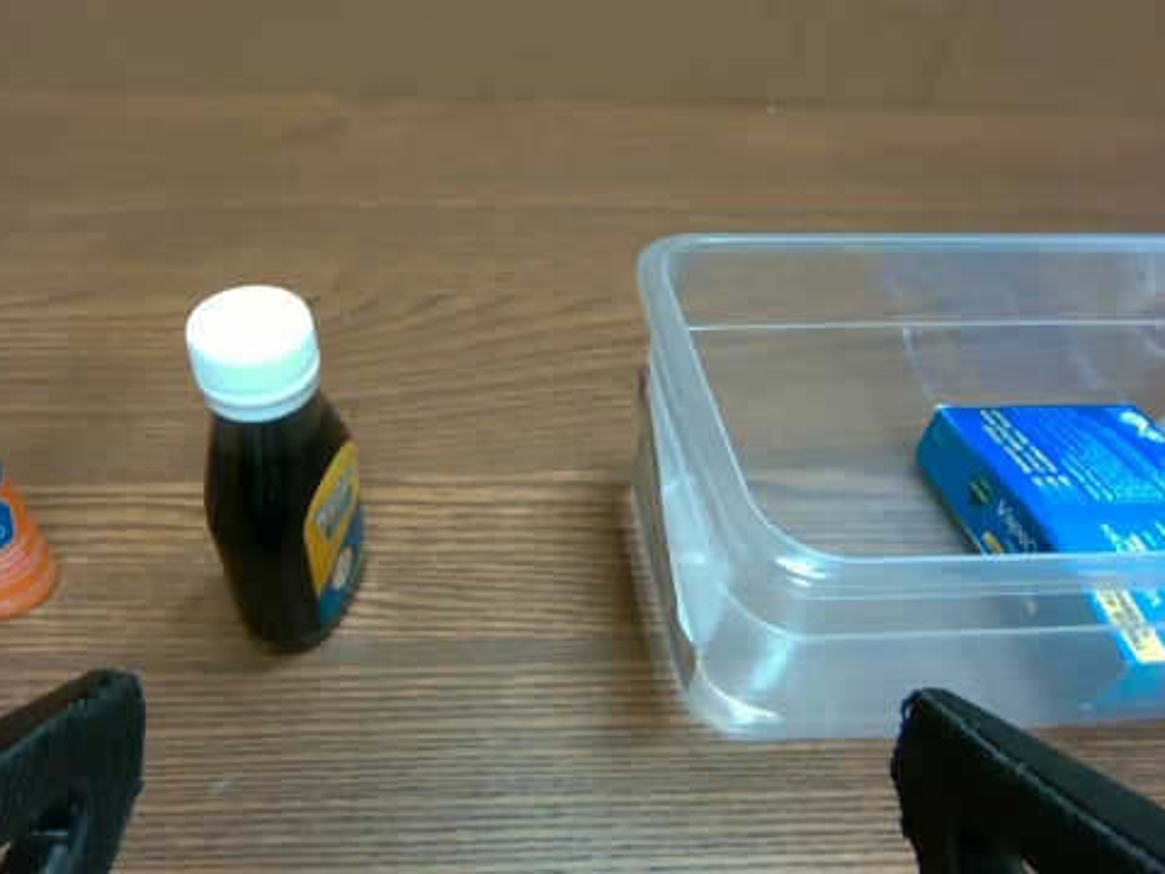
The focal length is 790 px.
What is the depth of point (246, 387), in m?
0.181
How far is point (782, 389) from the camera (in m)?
0.291
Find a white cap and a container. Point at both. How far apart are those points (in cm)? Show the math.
White cap: at (248, 326), depth ≈ 18.5 cm
Container: at (836, 603), depth ≈ 17.7 cm
Offset in the image plane ≈ 14.9 cm
Depth offset = 18.5 - 17.7 = 0.8 cm
Straight-line distance = sqrt(offset in the image plane^2 + depth offset^2) = sqrt(14.9^2 + 0.8^2) = 14.9 cm
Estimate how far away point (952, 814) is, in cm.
8.3
